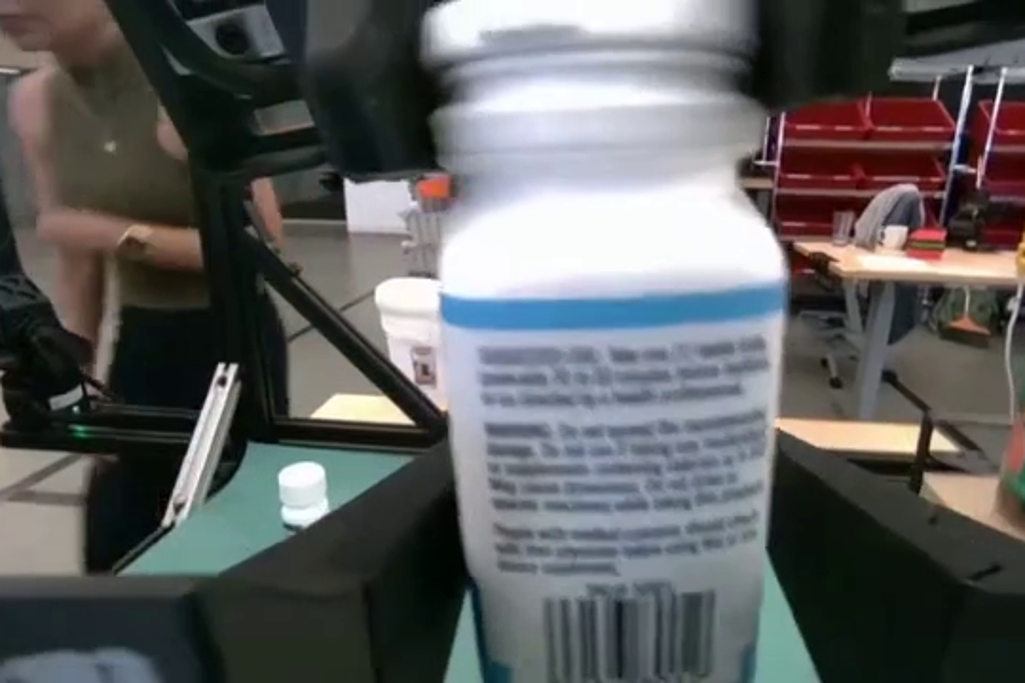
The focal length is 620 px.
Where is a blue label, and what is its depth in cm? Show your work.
Position in the image: (748, 302)
Opposite edges: (443, 315), (785, 303)
Size in the image = sqrt((785 - 443)^2 + (315 - 303)^2) = 342 px
Physical size ≈ 3.5 cm
Distance from the camera = focal length * physical size / size in the image = 620 * 3.5 / 342 = 6.3 cm
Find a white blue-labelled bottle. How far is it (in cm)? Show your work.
Position in the image: (614, 262)
Opposite edges: (445, 349), (782, 331)
Size in the image = sqrt((782 - 445)^2 + (349 - 331)^2) = 337 px
Physical size ≈ 3.5 cm
Distance from the camera = focal length * physical size / size in the image = 620 * 3.5 / 337 = 6.4 cm
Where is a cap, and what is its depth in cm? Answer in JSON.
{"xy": [300, 477], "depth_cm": 46.5}
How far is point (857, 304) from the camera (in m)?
2.977
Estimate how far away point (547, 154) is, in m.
0.061
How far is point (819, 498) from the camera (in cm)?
8.1
